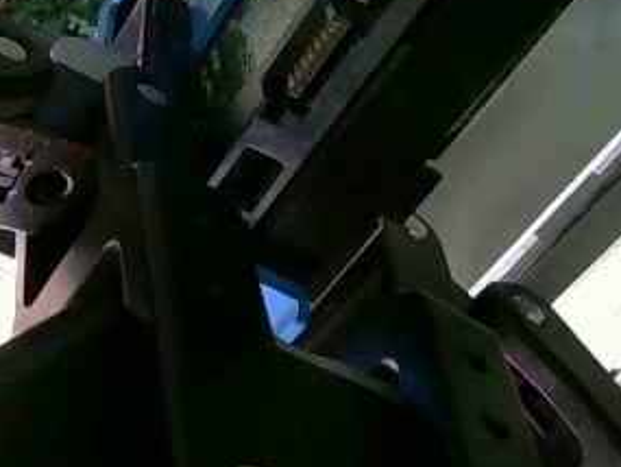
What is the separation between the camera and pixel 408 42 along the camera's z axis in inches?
4.65

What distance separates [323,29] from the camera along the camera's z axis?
12.0cm

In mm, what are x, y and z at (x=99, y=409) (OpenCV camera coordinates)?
(-18, 15, 75)

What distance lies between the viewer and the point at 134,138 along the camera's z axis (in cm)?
10.5

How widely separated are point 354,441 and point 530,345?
46mm

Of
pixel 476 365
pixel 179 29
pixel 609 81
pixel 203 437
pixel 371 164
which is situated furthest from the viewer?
pixel 609 81

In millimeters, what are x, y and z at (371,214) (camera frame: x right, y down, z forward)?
(9, -3, 134)

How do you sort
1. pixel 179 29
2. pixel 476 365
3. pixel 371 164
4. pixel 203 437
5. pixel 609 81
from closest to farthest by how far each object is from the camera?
pixel 203 437, pixel 476 365, pixel 371 164, pixel 179 29, pixel 609 81

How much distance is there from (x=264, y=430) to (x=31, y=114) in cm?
5.4

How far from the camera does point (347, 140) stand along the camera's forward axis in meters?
0.13

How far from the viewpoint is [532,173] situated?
15.19 inches

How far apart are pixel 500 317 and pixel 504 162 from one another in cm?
28.7

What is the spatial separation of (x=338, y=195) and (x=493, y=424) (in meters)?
0.04

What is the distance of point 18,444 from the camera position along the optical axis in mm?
68

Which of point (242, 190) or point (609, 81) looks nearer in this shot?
point (242, 190)

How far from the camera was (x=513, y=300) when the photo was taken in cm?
13.4

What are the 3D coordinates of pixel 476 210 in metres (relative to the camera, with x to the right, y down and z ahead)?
(0.074, -0.011, 0.411)

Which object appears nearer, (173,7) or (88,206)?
(88,206)

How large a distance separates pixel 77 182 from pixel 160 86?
23mm

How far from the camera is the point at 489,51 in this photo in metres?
0.12

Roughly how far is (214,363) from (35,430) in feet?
0.06

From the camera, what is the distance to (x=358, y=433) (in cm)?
9.0
